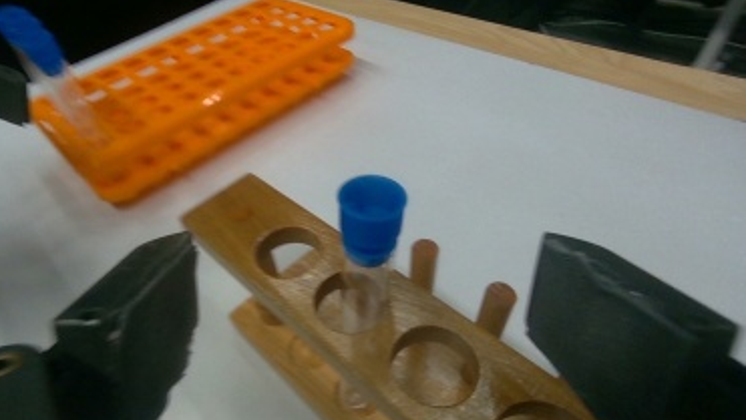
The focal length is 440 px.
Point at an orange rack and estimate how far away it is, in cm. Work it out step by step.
Position in the image: (181, 97)
Edge pixels: (65, 158), (351, 25)
Apparent size = √((351 - 65)² + (158 - 25)²) = 315 px
True size ≈ 23.7 cm
Distance from the camera = focal length × true size / apparent size = 440 × 23.7 / 315 = 33.1 cm
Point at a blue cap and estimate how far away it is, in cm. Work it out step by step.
Position in the image: (370, 195)
Edge pixels: (371, 175), (371, 266)
Apparent size = 266 - 175 = 91 px
True size ≈ 2.2 cm
Distance from the camera = focal length × true size / apparent size = 440 × 2.2 / 91 = 10.6 cm
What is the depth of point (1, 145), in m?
0.389
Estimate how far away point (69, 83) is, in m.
0.245
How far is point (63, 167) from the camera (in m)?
0.352
